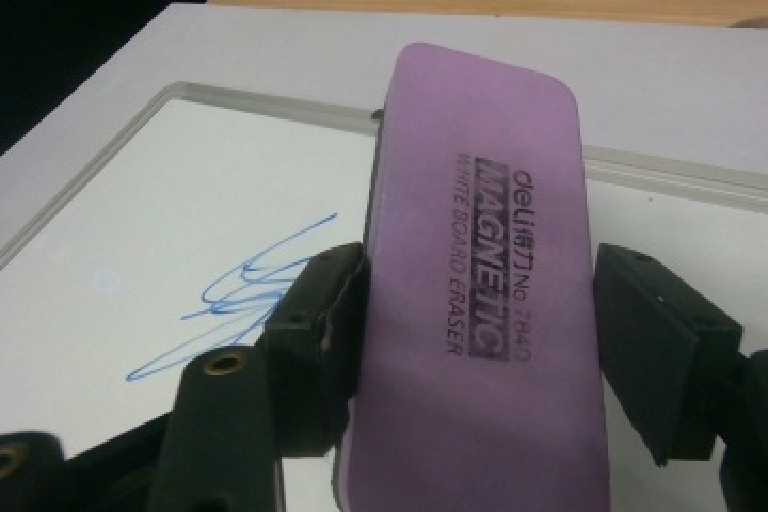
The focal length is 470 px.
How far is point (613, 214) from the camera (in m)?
0.189
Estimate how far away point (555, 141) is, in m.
0.115
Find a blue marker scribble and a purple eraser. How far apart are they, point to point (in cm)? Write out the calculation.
Blue marker scribble: at (240, 297), depth ≈ 22.7 cm
Purple eraser: at (474, 438), depth ≈ 8.0 cm
Gap across the image ≈ 10.2 cm
Depth gap = 22.7 - 8.0 = 14.7 cm
Straight-line distance = sqrt(gap across the image^2 + depth gap^2) = sqrt(10.2^2 + 14.7^2) = 17.9 cm
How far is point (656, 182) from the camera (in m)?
0.190
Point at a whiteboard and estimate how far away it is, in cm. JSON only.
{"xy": [148, 272], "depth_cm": 25.9}
